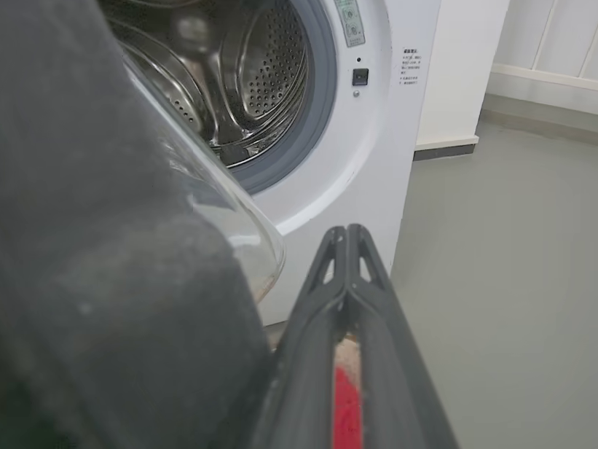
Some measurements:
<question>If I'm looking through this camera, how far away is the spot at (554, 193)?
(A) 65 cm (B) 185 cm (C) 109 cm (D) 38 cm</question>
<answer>(C) 109 cm</answer>
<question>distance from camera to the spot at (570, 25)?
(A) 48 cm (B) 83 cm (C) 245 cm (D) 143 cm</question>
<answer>(D) 143 cm</answer>
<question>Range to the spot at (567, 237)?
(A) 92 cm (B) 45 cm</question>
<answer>(A) 92 cm</answer>
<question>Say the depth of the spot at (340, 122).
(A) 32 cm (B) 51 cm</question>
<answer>(B) 51 cm</answer>
